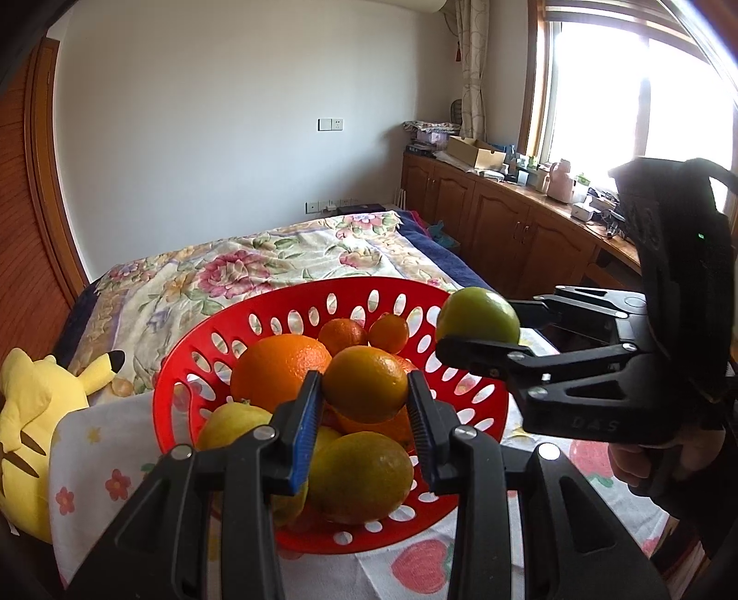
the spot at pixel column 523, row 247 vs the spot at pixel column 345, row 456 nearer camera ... The spot at pixel column 345, row 456.
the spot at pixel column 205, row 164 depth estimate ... 1415 millimetres.
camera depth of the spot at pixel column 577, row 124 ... 1103 millimetres.
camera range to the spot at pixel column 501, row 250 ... 1404 millimetres.
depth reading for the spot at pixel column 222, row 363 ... 218 millimetres.
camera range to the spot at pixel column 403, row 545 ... 158 millimetres.
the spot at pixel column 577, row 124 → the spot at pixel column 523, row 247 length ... 981 millimetres.
